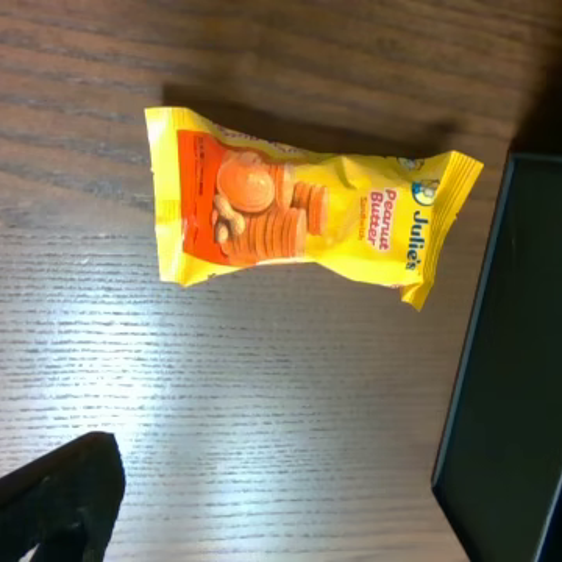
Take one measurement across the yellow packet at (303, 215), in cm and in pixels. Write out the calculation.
Real size ≈ 11.2 cm
Endpoints: (154, 192), (444, 238)
Size in the image = √((444 − 154)² + (238 − 192)²) = 294 px
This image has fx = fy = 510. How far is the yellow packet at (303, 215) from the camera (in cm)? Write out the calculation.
Depth = focal length × real size ÷ size in the image = 510 × 11.2 ÷ 294 = 19.4 cm
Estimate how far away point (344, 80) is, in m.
0.203
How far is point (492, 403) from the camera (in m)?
0.229
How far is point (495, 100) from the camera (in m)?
0.220
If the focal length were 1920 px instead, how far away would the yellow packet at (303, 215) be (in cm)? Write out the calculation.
Depth = focal length × real size ÷ size in the image = 1920 × 11.2 ÷ 294 = 73.1 cm
